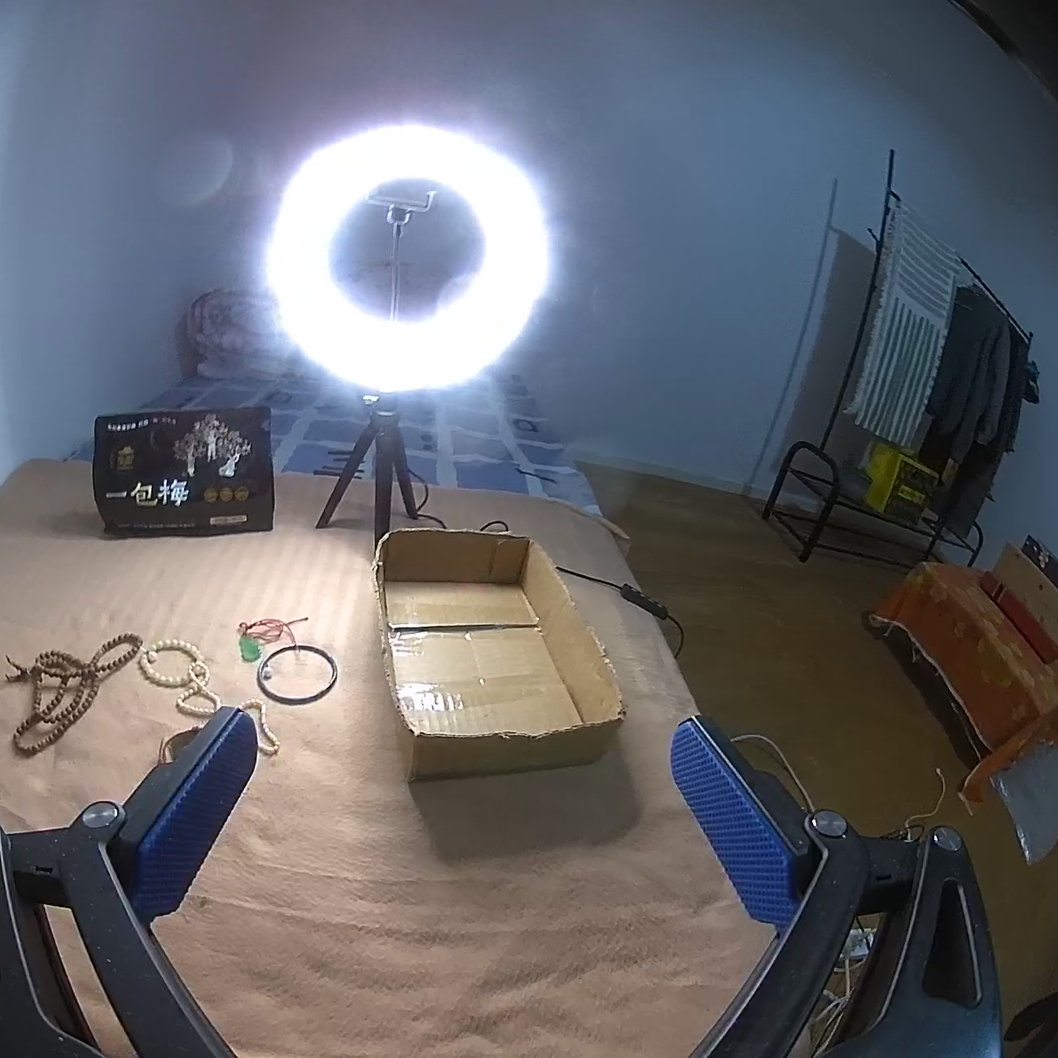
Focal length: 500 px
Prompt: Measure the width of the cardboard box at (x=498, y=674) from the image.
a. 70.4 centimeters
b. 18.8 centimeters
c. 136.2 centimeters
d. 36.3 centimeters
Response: b. 18.8 centimeters

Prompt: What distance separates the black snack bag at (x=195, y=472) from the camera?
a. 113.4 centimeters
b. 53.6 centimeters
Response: b. 53.6 centimeters

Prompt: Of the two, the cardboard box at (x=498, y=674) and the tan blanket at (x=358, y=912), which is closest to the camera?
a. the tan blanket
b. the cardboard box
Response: a. the tan blanket

